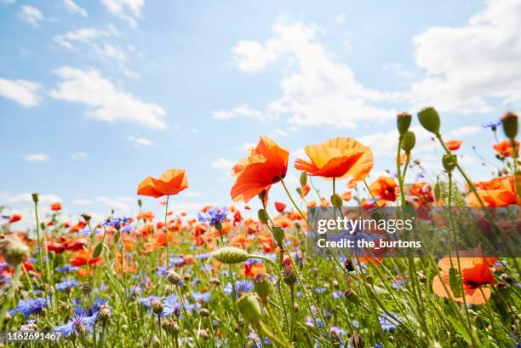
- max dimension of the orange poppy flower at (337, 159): 5.6 cm.
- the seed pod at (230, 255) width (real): 0.9 cm.
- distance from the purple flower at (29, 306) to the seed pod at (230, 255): 31.5 cm.
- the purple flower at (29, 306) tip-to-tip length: 3.9 cm.
